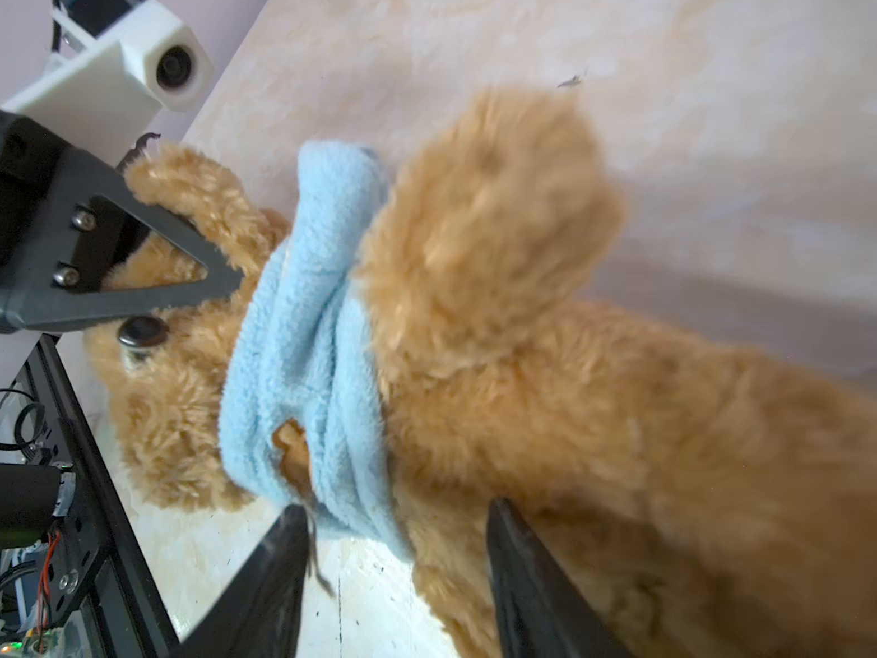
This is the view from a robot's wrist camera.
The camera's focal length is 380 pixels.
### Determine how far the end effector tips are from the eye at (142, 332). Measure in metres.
0.103m.

